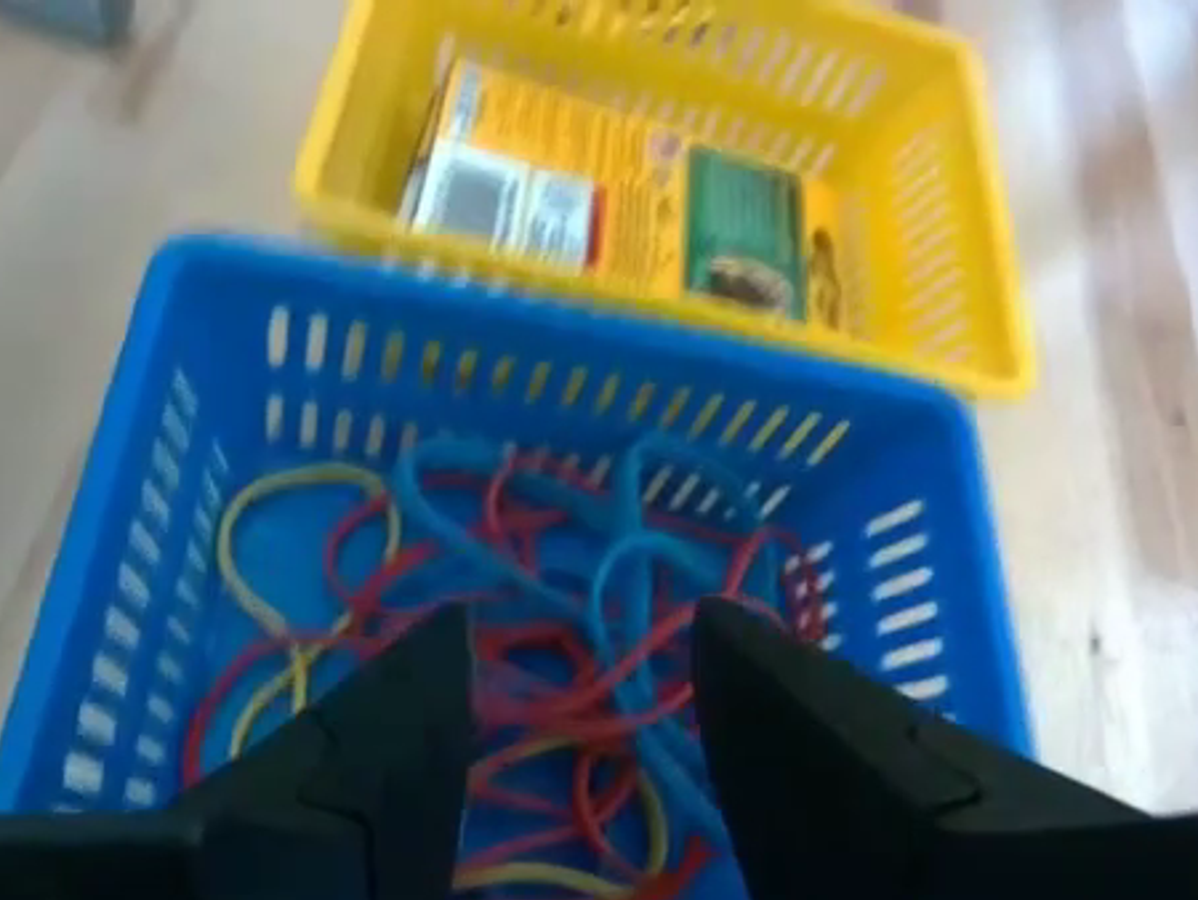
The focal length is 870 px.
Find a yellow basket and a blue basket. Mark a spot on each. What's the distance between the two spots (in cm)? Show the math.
Yellow basket: at (823, 89), depth ≈ 23.3 cm
Blue basket: at (304, 358), depth ≈ 16.1 cm
Offset across the image ≈ 15.0 cm
Depth offset = 23.3 − 16.1 = 7.2 cm
Straight-line distance = √(offset across the image² + depth offset²) = √(15.0² + 7.2²) = 16.6 cm
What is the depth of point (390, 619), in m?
0.18
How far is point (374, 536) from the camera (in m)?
0.18
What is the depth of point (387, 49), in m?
0.20
